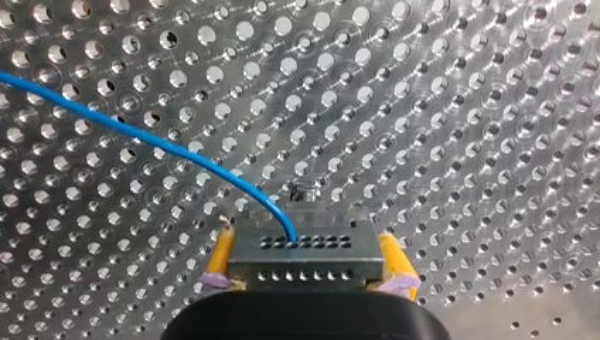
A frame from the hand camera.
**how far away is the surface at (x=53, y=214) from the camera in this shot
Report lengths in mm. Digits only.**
267

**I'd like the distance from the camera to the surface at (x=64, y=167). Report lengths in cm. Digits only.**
25.4

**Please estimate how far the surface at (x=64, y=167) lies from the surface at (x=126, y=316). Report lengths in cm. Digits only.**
11.6

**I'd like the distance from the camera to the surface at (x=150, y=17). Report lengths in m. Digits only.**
0.218

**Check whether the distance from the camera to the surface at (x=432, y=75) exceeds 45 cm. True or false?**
false

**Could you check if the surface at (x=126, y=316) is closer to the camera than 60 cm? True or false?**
true

